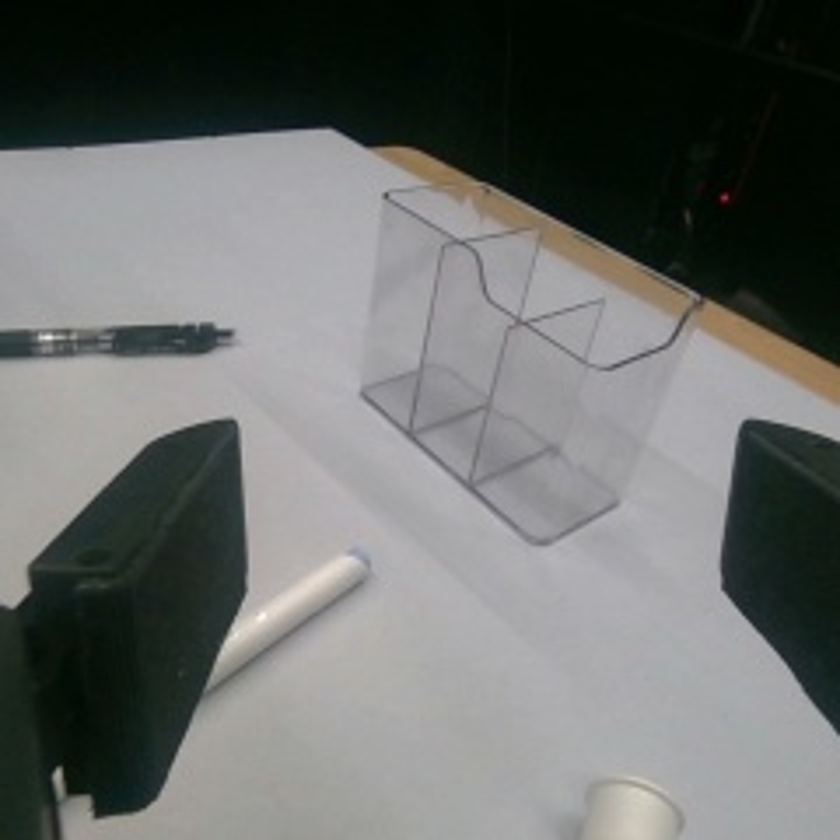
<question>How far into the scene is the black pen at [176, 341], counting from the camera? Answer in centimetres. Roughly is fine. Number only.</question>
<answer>38</answer>
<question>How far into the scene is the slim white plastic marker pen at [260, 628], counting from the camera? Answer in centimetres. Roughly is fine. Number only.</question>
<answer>24</answer>
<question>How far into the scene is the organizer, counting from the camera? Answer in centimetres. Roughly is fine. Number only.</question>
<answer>28</answer>
